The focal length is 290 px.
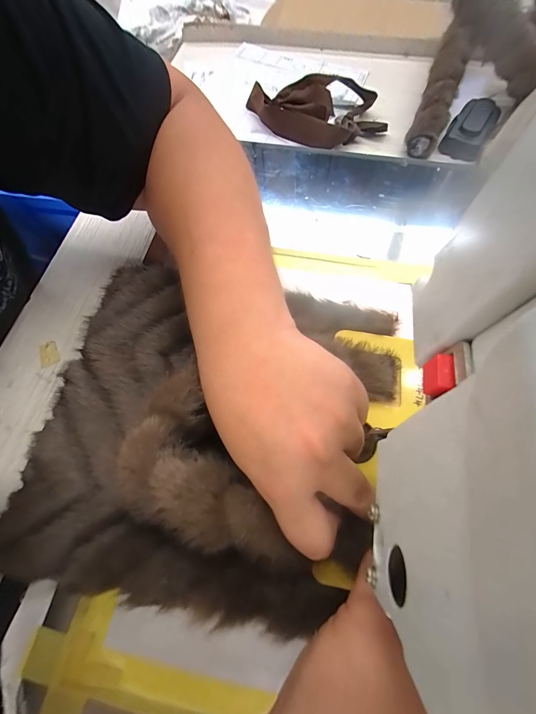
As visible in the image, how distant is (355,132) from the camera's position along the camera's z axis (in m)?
0.40

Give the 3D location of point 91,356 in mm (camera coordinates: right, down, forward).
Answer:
(-148, 0, 240)

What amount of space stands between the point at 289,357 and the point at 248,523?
97 mm

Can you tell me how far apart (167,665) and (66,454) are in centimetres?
15.0

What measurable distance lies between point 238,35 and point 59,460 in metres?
0.72

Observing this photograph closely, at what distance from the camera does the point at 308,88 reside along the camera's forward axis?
1.300 ft

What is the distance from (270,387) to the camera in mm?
156

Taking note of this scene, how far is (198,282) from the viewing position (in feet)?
0.60

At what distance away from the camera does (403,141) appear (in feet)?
1.25

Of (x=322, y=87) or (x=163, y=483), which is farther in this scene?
(x=322, y=87)

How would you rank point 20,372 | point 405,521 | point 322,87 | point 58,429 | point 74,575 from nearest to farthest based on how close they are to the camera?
point 405,521, point 74,575, point 58,429, point 20,372, point 322,87

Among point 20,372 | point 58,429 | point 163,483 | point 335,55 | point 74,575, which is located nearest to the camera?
point 163,483

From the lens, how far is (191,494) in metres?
0.15

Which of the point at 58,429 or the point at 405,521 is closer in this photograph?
the point at 405,521

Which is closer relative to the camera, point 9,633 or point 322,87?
point 9,633

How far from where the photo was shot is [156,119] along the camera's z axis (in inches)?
8.86

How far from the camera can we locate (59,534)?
19.0 cm

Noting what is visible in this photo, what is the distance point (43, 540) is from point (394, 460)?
0.743ft

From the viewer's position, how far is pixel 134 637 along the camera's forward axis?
0.18m

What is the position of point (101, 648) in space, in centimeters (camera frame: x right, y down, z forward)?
(-10.3, 18.0, 17.6)

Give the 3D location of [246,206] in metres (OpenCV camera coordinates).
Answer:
(-0.017, -0.116, 0.219)

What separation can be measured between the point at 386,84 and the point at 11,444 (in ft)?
2.50

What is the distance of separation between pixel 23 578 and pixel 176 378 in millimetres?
159
